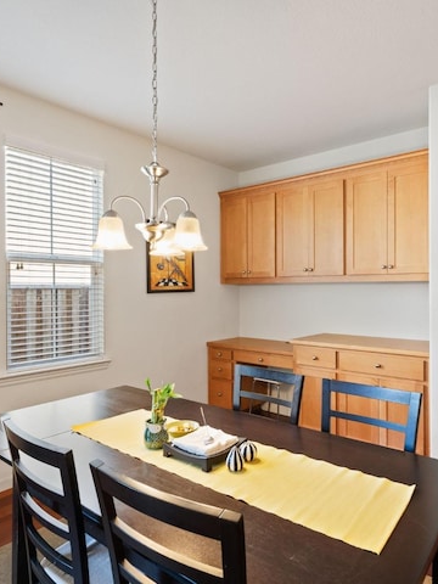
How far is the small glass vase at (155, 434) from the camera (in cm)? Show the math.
Opposite edges: (150, 419), (151, 450)
True span: about 12.3 cm
Span in the image = sqrt((151 - 150)^2 + (450 - 419)^2) = 31 px
Focal length: about 410 px
Distance = focal length * true span / span in the image = 410 * 12.3 / 31 = 162.7 cm
